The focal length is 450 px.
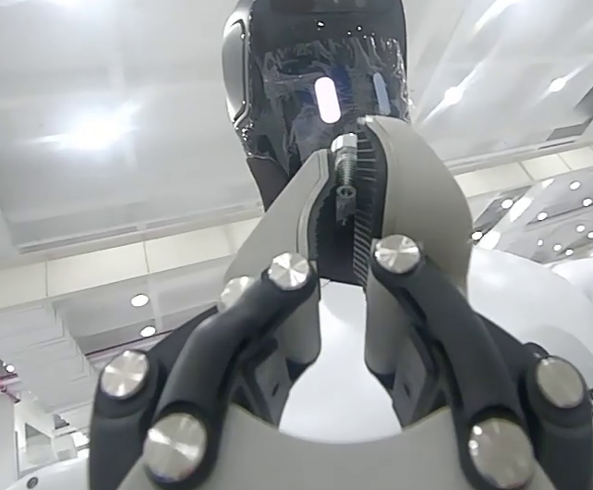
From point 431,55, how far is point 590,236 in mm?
3968

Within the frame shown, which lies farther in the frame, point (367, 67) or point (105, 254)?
point (105, 254)

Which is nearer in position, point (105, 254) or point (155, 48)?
point (155, 48)

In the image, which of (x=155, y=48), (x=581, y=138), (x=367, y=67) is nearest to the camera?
(x=367, y=67)

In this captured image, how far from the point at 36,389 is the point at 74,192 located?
2976 millimetres

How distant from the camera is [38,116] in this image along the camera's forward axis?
3873 mm

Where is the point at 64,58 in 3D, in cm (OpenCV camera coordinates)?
(-188.5, -150.7, 349.3)

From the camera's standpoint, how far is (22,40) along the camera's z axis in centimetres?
330.4

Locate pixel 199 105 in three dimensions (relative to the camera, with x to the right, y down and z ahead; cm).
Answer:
(-87.4, -132.2, 413.4)

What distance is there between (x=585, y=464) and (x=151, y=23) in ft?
13.039

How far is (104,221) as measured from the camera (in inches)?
199.84

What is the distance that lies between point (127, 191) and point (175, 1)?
2201 mm

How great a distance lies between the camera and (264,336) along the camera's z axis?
0.085 meters

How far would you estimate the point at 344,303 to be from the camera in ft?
1.027

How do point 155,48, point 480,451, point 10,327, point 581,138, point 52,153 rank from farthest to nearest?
point 581,138 → point 10,327 → point 52,153 → point 155,48 → point 480,451

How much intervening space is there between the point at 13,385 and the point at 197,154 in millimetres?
4060

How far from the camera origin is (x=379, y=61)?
0.348 meters

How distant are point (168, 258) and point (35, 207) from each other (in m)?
1.466

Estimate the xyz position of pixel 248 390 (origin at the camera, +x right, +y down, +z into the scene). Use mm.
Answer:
(-7, 24, 83)

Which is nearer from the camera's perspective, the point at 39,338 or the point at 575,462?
the point at 575,462

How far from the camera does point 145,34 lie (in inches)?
136.17

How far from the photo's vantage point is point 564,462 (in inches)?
2.56

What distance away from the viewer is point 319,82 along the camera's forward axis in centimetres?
34.0
